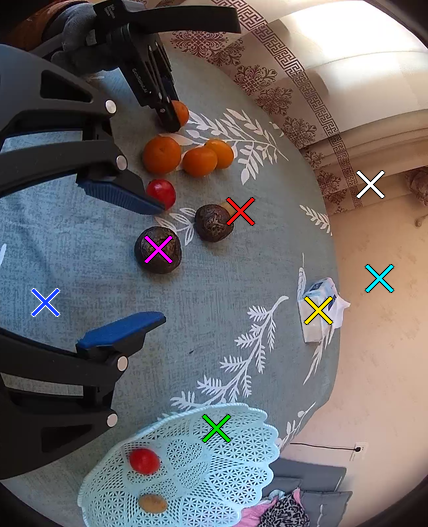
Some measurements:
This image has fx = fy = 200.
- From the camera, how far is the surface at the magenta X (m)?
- 0.151 m
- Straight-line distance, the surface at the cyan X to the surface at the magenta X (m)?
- 1.144 m
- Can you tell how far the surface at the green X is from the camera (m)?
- 0.155 m
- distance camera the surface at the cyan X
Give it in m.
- 0.807 m
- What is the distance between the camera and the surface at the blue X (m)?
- 0.098 m
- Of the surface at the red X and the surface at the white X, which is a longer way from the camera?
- The surface at the white X
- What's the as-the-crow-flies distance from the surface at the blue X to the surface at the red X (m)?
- 0.249 m
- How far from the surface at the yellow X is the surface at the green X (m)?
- 0.258 m
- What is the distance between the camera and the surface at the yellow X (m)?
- 0.315 m
